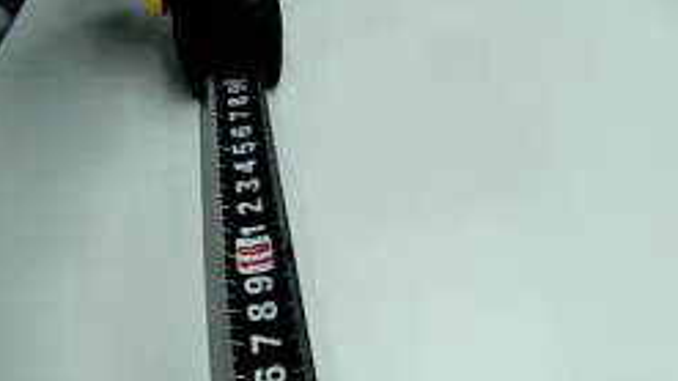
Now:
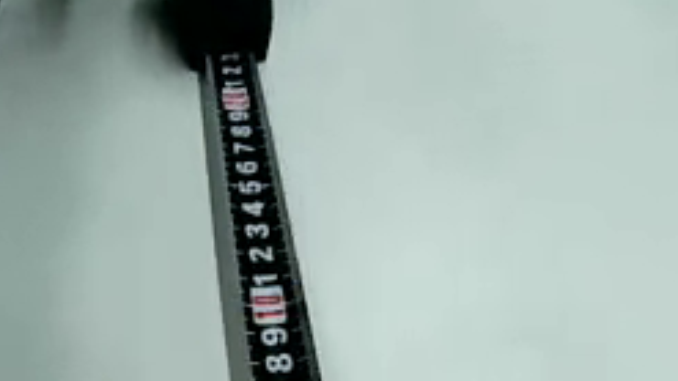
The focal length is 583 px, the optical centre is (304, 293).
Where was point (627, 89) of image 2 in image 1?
[669, 124]
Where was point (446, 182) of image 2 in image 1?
[470, 221]
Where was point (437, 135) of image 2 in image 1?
[461, 171]
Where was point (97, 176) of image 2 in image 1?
[82, 209]
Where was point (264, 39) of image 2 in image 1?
[275, 65]
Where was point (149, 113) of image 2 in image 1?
[144, 145]
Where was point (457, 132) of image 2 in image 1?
[483, 168]
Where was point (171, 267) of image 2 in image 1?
[151, 309]
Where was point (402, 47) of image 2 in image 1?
[423, 80]
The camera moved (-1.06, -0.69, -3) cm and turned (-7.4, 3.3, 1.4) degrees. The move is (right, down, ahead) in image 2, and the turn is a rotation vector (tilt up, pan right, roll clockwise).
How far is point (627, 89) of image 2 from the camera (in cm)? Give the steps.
Same point in image 1: (669, 124)
Lens distortion: too large to triangulate
Estimated depth ≈ 25.1 cm
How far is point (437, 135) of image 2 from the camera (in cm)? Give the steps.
Same point in image 1: (461, 171)
Lens distortion: too large to triangulate
Estimated depth ≈ 23.0 cm
